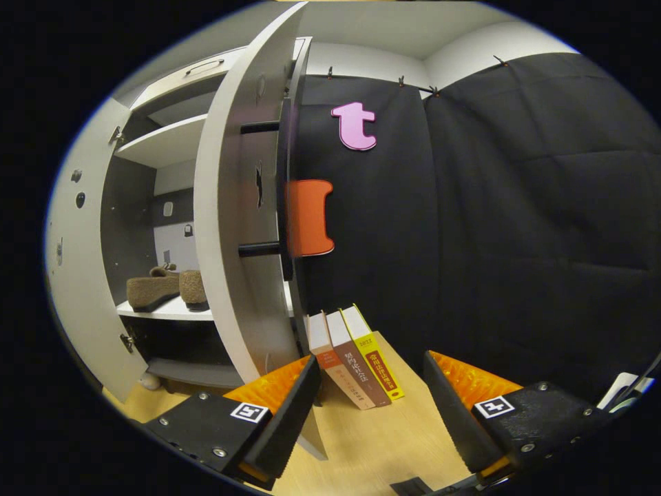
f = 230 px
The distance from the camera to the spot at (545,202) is four hundred forty-four millimetres.
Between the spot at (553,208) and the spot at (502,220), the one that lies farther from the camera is the spot at (502,220).
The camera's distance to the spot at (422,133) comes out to nine hundred seventeen millimetres.
